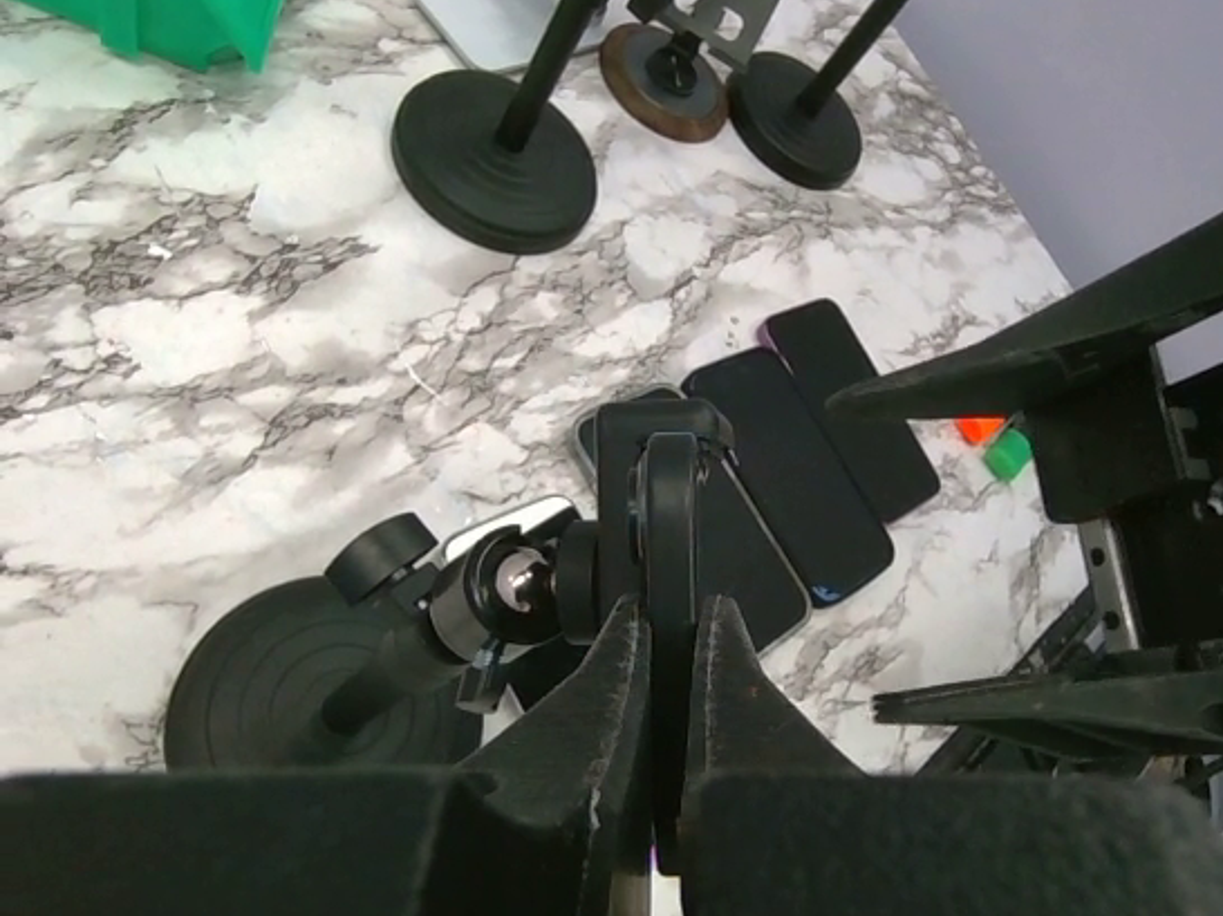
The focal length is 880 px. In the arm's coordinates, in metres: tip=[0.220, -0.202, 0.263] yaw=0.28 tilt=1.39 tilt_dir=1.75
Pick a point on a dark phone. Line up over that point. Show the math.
Dark phone: at (744, 567)
Spot straight below the gripper: (394, 816)
Gap right in the picture ≈ 0.152 m
Gap up in the picture ≈ 0.134 m
Picture right, in the arm's axes = (cos(yaw), sin(yaw)) = (cos(0.28), sin(0.28)) = (0.961, 0.276)
Picture up, in the arm's axes = (-sin(yaw), cos(yaw)) = (-0.276, 0.961)
Move = gap right × picture right + gap up × picture up = 0.152 × (0.961, 0.276) + 0.134 × (-0.276, 0.961) = (0.109, 0.171) m
Target = tip + move = (0.220, -0.202) + (0.109, 0.171) = (0.329, -0.031) m
Distance to move = √(0.109² + 0.171²) = 0.203 m
Lined up before moving (within 0.02 m)? 0.203 ≥ 0.02, so no
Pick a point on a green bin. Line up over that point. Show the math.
Green bin: at (166, 7)
Spot straight below the gripper: (394, 816)
Gap right in the picture ≈ -0.160 m
Gap up in the picture ≈ 0.318 m
Picture right, in the arm's axes = (cos(yaw), sin(yaw)) = (cos(0.28), sin(0.28)) = (0.961, 0.276)
Picture up, in the arm's axes = (-sin(yaw), cos(yaw)) = (-0.276, 0.961)
Move = gap right × picture right + gap up × picture up = -0.160 × (0.961, 0.276) + 0.318 × (-0.276, 0.961) = (-0.242, 0.261) m
Target = tip + move = (0.220, -0.202) + (-0.242, 0.261) = (-0.022, 0.059) m
Distance to move = √((-0.242)² + 0.261²) = 0.356 m
Lined up before moving (within 0.02 m)? 0.356 ≥ 0.02, so no
